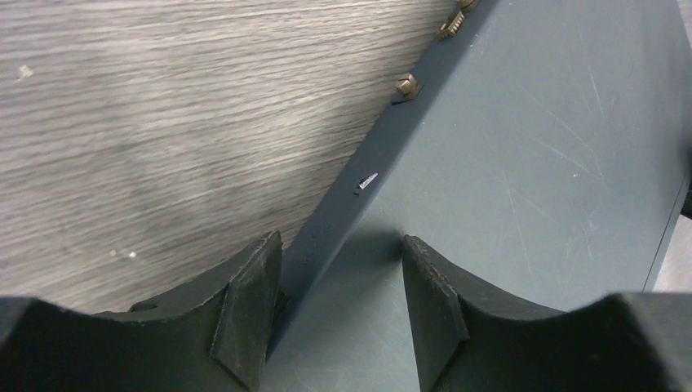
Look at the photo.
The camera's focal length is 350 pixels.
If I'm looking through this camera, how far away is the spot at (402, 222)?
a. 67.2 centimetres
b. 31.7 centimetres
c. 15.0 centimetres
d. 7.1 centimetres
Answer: c. 15.0 centimetres
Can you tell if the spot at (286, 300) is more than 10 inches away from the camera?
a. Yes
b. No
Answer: b. No
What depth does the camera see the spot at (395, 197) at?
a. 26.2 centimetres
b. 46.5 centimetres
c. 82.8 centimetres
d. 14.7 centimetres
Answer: d. 14.7 centimetres
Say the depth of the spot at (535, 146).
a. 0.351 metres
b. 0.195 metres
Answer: b. 0.195 metres
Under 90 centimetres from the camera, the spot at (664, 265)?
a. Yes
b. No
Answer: a. Yes
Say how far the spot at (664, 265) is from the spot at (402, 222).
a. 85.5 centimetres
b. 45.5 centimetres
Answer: b. 45.5 centimetres
